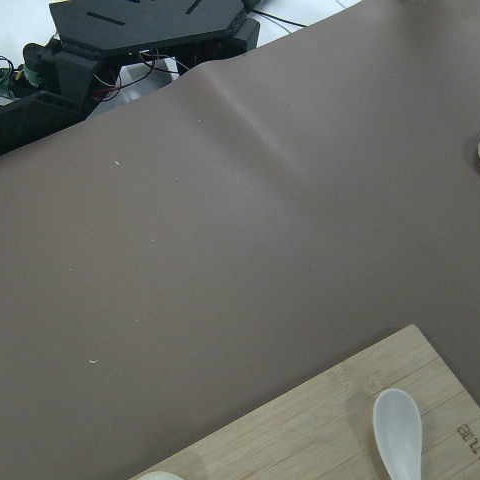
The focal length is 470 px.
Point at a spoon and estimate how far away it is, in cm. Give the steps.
Position in the image: (396, 414)
Edge pixels: (375, 434), (421, 434)
Size in the image = 421 - 375 = 46 px
Real size: about 3.6 cm
Depth = focal length * real size / size in the image = 470 * 3.6 / 46 = 36.8 cm
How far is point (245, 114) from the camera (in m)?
0.548
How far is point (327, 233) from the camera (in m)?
0.469
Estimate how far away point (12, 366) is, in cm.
41.1
